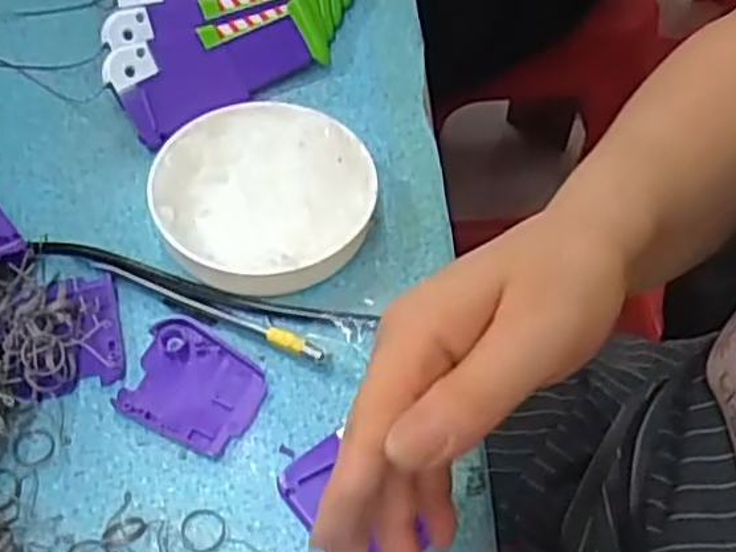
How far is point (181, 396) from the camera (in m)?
0.347
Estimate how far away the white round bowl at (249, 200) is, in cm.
38.4
